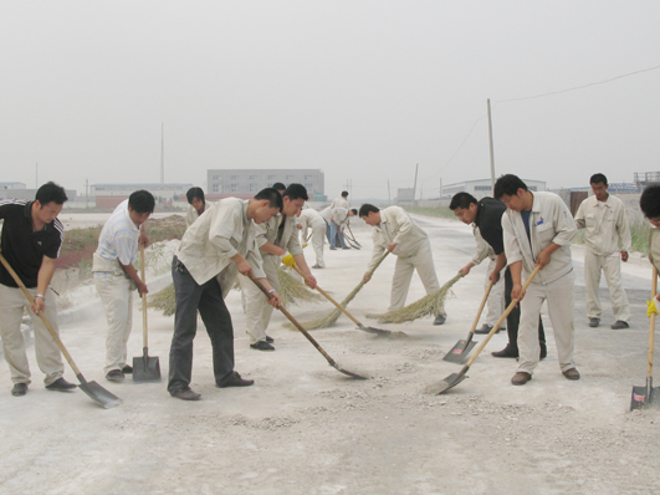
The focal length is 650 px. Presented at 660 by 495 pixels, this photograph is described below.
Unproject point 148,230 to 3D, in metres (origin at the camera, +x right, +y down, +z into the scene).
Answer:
(-6.77, -0.63, 24.41)

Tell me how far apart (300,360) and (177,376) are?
153 cm

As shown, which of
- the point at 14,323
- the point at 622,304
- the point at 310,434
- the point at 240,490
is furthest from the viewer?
the point at 622,304

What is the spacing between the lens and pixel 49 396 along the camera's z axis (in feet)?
15.5

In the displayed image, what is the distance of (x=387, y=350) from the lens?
6385mm

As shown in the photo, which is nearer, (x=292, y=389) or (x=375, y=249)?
(x=292, y=389)

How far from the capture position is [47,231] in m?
4.71

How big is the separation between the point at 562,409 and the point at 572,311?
1.00 m

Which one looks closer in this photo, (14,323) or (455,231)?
(14,323)

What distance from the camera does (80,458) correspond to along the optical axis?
3527 millimetres

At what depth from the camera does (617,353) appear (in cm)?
594

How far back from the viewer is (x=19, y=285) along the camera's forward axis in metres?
4.65

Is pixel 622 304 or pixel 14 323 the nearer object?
pixel 14 323

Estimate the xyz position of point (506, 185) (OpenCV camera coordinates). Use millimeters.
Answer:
(1311, -457, 4870)

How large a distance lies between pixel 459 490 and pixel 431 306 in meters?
4.22

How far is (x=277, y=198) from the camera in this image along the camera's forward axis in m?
4.69

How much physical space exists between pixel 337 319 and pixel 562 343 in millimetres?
3340

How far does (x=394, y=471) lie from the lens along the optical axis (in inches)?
131

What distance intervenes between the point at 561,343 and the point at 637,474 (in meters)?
1.86

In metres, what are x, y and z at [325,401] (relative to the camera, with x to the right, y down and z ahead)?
(-0.04, 1.08, 4.62)

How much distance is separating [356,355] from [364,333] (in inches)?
41.7

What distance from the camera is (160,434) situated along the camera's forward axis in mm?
3911

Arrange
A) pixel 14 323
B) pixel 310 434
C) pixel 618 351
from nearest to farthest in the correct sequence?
1. pixel 310 434
2. pixel 14 323
3. pixel 618 351
